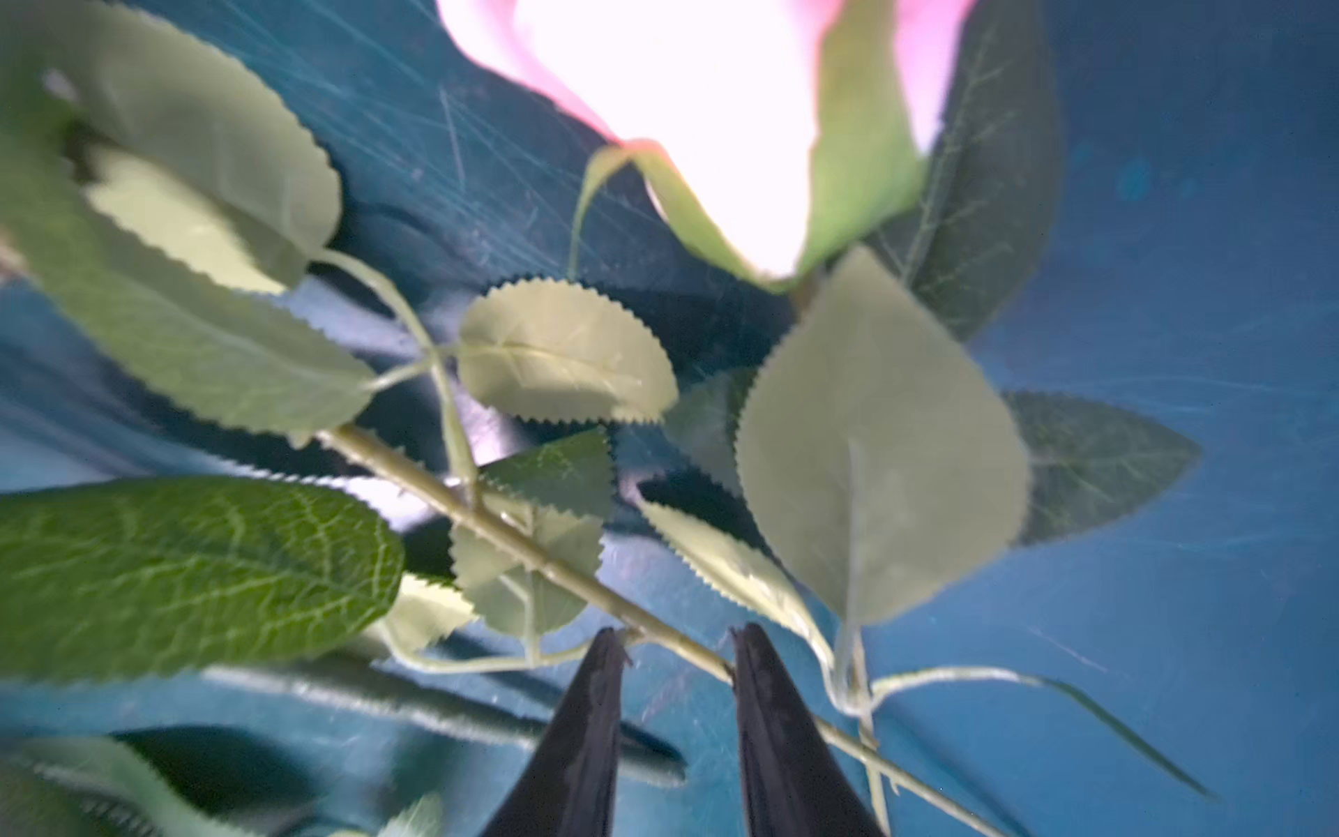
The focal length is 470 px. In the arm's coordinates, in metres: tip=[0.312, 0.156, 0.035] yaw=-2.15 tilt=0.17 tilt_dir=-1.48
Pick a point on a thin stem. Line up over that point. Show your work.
Thin stem: pixel (453, 431)
Going straight down, the gripper lands at: (675, 578)
Offset right in the picture ~ -0.045 m
Offset up in the picture ~ 0.043 m
Picture right, in the arm's axes = (cos(yaw), sin(yaw)) = (cos(-2.15), sin(-2.15)) = (-0.547, -0.837)
Picture up, in the arm's axes = (-sin(yaw), cos(yaw)) = (0.837, -0.547)
Move = offset right * picture right + offset up * picture up = -0.045 * (-0.547, -0.837) + 0.043 * (0.837, -0.547) = (0.061, 0.014) m
Target = tip + move = (0.312, 0.156) + (0.061, 0.014) = (0.373, 0.170) m
Distance to move = sqrt(0.061**2 + 0.014**2) = 0.063 m
Lined up already (within 0.02 m)? 0.063 >= 0.02, so no
